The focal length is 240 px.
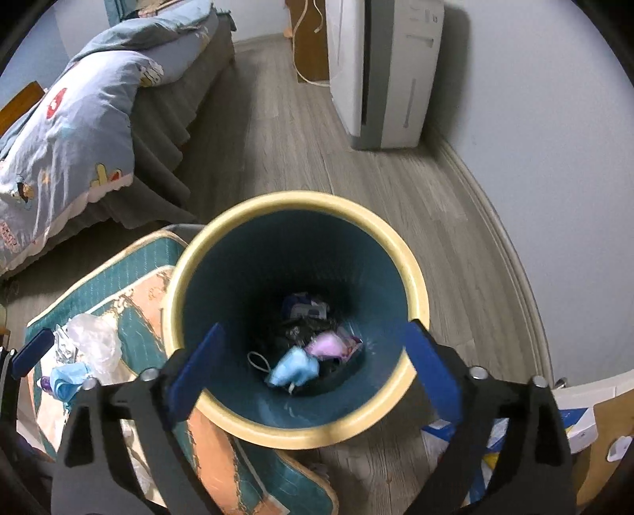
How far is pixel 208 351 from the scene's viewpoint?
9.2cm

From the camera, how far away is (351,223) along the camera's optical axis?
26.3 cm

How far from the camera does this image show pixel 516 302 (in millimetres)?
413

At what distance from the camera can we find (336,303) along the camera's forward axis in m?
0.440

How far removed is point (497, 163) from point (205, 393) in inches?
26.73

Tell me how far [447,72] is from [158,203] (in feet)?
2.735

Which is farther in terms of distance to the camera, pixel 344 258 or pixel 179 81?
pixel 179 81

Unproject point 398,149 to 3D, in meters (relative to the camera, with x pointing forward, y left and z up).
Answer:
(0.698, -0.274, 0.357)

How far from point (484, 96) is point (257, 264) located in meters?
0.628

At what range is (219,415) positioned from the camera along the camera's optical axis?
16.6cm

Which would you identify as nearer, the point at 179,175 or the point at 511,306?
the point at 511,306

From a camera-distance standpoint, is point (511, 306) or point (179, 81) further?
point (179, 81)

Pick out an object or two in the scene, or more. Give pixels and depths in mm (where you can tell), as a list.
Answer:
- pink wrapper (331, 344): 329 mm
- box (573, 424)
- white appliance (388, 71): 460 mm
- clear plastic bag (93, 341)
- light blue mask (295, 368): 315 mm
- foil scrap (64, 344)

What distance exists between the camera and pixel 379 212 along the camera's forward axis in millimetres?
580

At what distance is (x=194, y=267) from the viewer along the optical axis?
243mm

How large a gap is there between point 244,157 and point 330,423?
759 mm

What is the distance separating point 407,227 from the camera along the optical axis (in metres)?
0.555

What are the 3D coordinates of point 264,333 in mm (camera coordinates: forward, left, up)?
(377, 80, -120)
